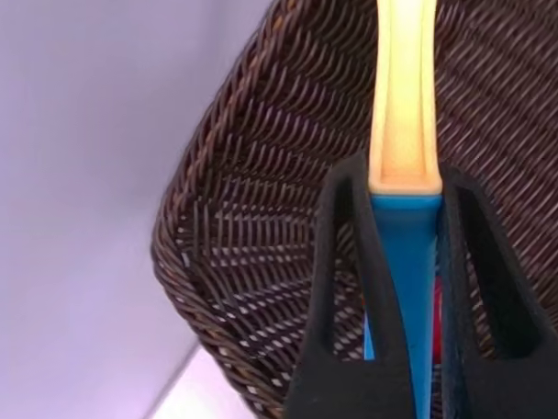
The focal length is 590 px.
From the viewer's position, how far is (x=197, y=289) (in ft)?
0.982

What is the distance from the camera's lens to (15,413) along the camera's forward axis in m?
0.380

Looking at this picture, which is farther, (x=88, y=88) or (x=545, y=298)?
(x=545, y=298)

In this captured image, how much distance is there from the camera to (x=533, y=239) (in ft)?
0.909

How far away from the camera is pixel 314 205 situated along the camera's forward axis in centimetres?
35.4

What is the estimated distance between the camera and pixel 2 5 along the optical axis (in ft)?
0.672

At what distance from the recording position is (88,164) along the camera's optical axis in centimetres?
27.4

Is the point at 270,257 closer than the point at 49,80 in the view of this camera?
No

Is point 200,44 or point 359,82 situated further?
point 359,82

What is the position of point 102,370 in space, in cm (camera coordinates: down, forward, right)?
(10.3, 39.9, -11.1)

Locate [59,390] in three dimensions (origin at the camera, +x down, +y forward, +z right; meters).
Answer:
(0.111, 0.388, -0.134)

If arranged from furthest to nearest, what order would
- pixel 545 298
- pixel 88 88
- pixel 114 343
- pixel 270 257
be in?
pixel 114 343, pixel 270 257, pixel 545 298, pixel 88 88

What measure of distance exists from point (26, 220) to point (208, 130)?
0.089m

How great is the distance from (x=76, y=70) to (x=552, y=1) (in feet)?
0.722

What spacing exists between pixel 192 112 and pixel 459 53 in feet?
0.472

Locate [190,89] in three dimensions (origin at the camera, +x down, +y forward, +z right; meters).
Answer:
(-0.054, 0.276, -0.039)

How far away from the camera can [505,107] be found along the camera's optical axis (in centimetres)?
29.0

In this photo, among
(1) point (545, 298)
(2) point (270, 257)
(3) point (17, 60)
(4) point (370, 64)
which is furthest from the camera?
(2) point (270, 257)

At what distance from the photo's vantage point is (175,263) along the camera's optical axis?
0.302 meters

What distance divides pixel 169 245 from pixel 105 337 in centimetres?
10.4

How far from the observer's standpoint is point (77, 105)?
0.248 metres

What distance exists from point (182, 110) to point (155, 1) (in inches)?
2.33

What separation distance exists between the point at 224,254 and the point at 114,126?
89 mm
